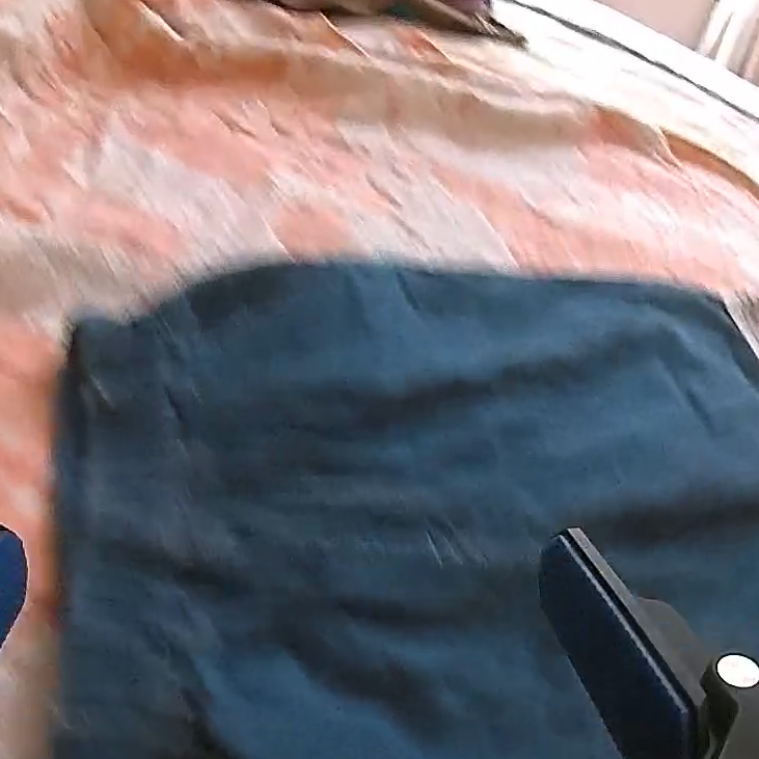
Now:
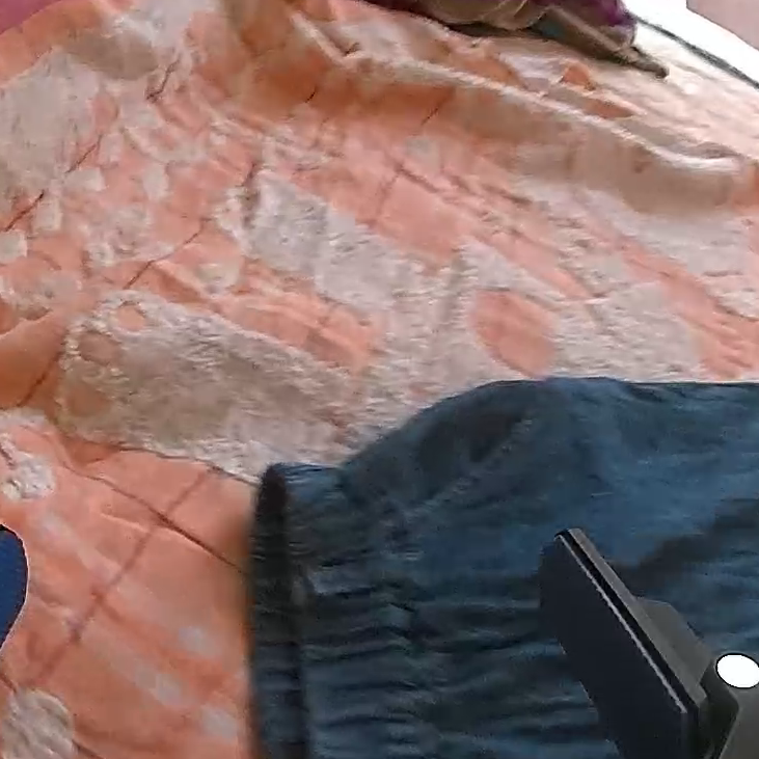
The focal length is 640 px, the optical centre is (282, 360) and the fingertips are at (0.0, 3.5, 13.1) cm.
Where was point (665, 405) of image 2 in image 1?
[463, 286]
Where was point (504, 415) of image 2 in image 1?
[279, 285]
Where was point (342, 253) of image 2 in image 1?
[165, 185]
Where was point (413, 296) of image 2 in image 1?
[221, 210]
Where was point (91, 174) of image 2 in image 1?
out of view
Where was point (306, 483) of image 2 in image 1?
[102, 330]
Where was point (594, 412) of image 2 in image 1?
[370, 280]
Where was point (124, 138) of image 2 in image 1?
out of view
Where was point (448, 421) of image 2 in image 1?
[223, 282]
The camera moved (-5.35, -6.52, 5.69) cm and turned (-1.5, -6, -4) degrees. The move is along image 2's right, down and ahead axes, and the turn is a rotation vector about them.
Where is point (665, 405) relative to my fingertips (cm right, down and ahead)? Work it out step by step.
Same point in image 1: (463, 286)
Lens distortion: too large to triangulate
Depth by eye ≈ 27.1 cm
Right of the camera ≈ 18.6 cm
Down from the camera ≈ 2.2 cm
From the fingertips = (right, down, depth) - fingertips = (18.6, 2.2, 27.1) - (0.0, 3.5, 13.1) = (18.6, -1.3, 14.0) cm
If I closed now, would that point be between the fingertips? no
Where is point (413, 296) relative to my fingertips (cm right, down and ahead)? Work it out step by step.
Same point in image 1: (221, 210)
Lens distortion: small
Corrected for the turn = (221, 210) rotated by (1.5, 6, 4) degrees = (299, 191)
Shift in x = 299 - 413 = -114 px
Pixels from centre = 299 - 282 = 17 px
Depth = (focal length × move right - pixels from centre × move ahead) / shift = (640 × (-5.35) - 17 × 5.69) / (-114) = (-3424 - 96.73) / (-114) = -3520.73 / (-114) = 30.9 cm
Right of the camera ≈ 6.5 cm
Down from the camera ≈ -3.1 cm
From the fingertips = (right, down, depth) - fingertips = (6.5, -3.1, 30.9) - (0.0, 3.5, 13.1) = (6.5, -6.6, 17.8) cm
If I closed now, would that point be between the fingertips? no
